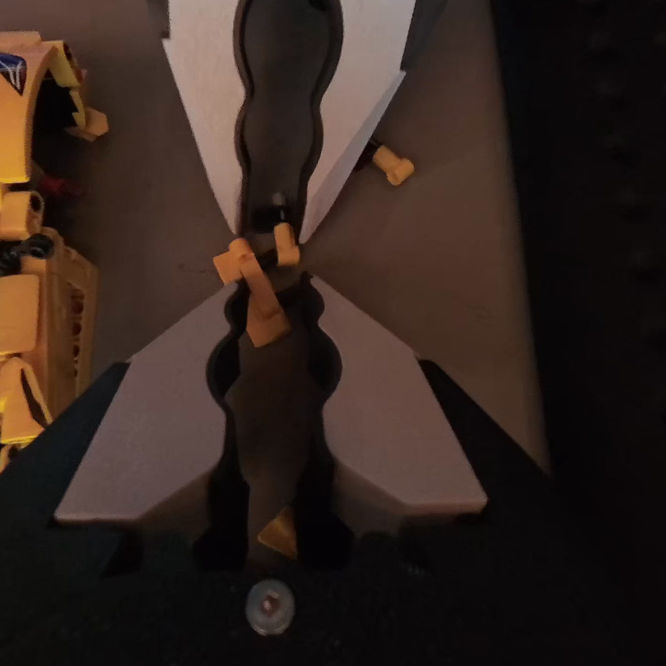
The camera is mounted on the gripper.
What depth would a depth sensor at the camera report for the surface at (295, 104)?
17.4 cm.

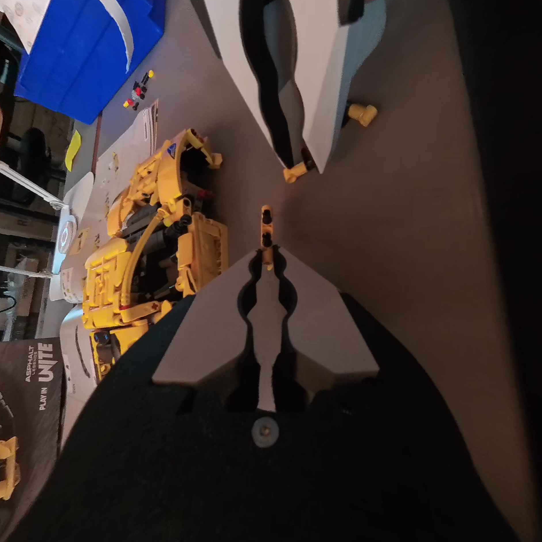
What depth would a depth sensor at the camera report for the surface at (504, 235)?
9.3 cm.

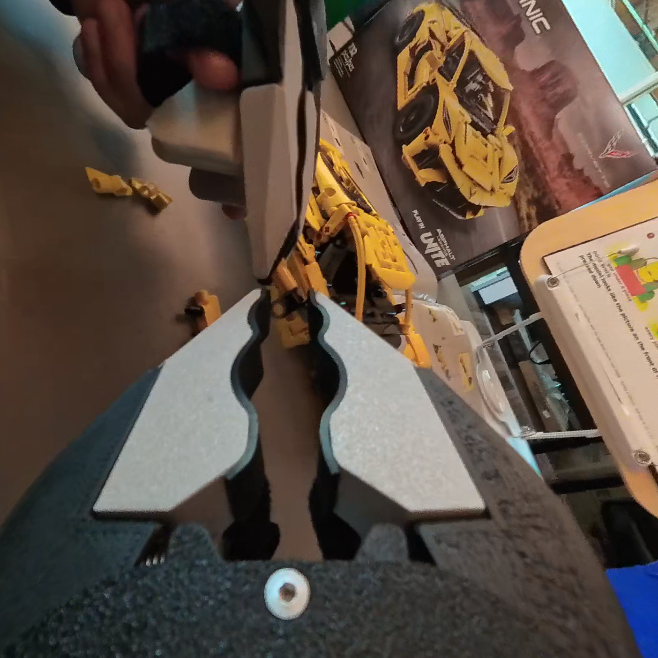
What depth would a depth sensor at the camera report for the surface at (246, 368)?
9.8 cm.

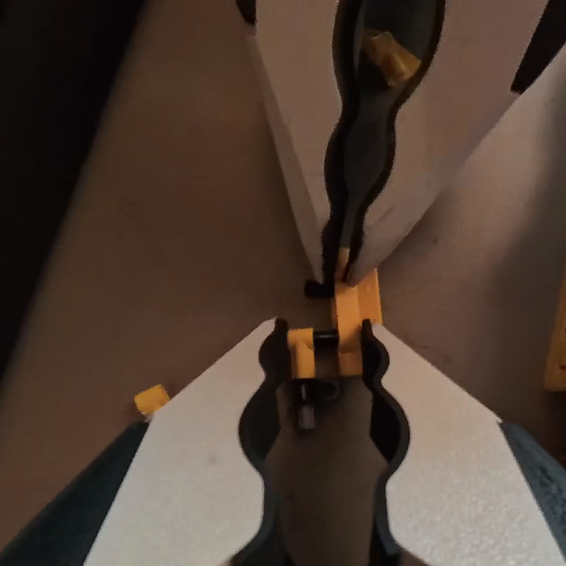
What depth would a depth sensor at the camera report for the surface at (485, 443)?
8.1 cm.

